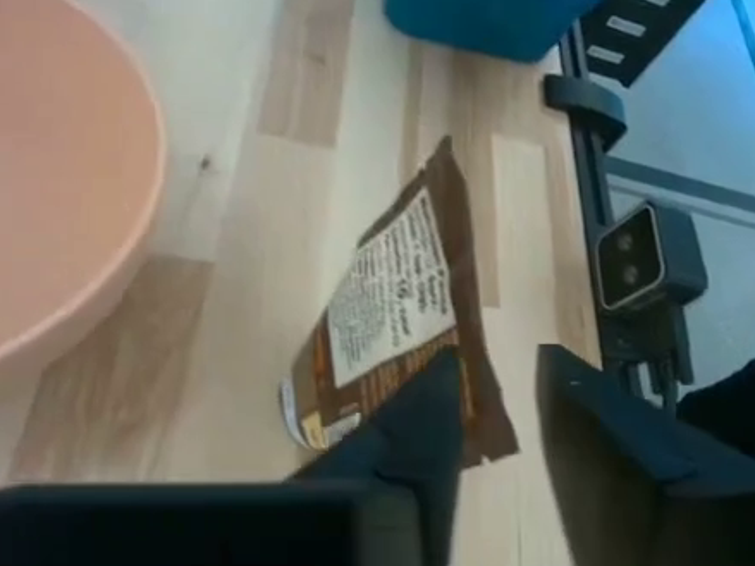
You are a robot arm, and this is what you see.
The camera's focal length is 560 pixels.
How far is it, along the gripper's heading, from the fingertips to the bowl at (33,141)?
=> 11.2 centimetres
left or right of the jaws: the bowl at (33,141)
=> left
